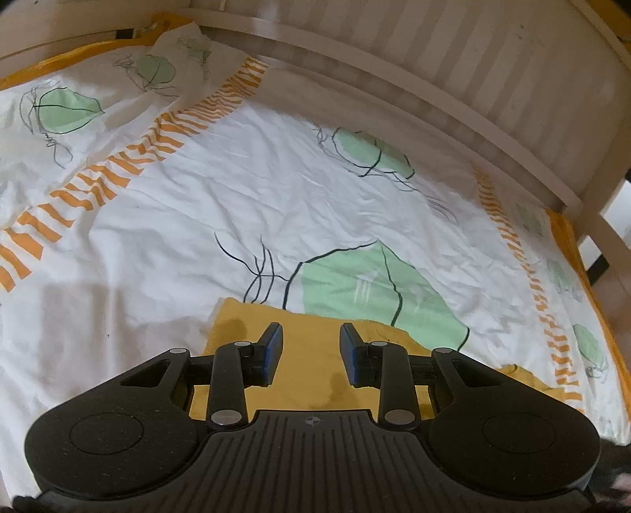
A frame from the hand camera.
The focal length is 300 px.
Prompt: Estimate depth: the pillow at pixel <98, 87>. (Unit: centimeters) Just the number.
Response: 39.7

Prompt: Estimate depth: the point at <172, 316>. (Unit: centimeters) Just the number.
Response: 24.5

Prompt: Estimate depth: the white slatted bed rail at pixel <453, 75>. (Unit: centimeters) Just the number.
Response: 82.1

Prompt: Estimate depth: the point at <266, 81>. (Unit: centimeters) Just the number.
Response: 79.6

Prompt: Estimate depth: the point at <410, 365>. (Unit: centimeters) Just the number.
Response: 8.9

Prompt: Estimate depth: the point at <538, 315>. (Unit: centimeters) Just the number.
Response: 46.9

